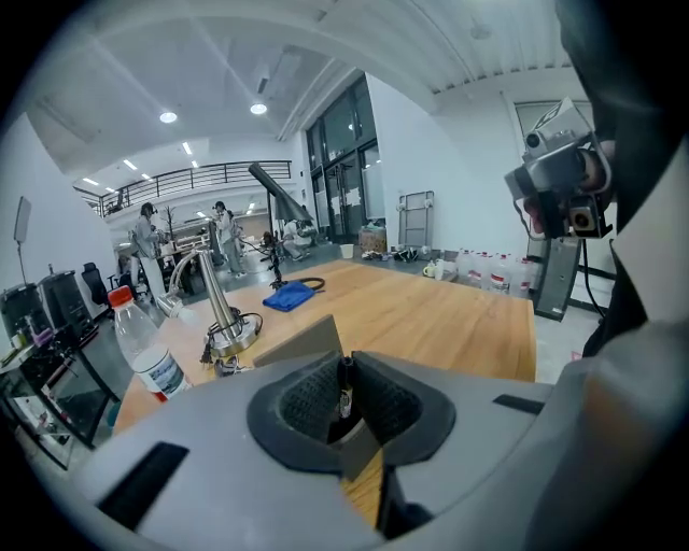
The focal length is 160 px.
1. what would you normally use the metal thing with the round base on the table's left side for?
it looks like a desk lamp, so it's normally used to light up a work area.
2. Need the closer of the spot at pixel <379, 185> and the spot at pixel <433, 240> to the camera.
spot at pixel <433, 240>
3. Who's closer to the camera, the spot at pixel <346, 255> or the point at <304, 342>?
point at <304, 342>
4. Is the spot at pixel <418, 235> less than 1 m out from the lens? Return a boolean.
false
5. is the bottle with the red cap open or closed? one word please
closed
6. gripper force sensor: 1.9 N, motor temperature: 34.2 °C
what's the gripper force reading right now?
the gripper force is reading 1.9 N.
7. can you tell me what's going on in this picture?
a gripper is facing a wooden table with a bottle, a metal lamp and a blue cloth on it, in a big white room with a few people in the background and someone holding a device on the right.
